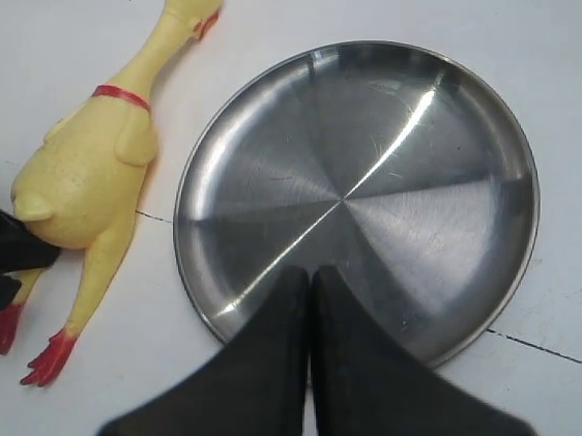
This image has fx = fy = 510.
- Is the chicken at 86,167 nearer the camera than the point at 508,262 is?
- no
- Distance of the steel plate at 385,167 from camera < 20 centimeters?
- no
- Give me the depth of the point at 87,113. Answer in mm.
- 406 millimeters
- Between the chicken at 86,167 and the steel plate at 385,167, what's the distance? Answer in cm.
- 22.4 centimeters
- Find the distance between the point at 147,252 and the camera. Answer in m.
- 0.425 meters
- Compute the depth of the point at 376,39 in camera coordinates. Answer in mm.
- 432 millimeters
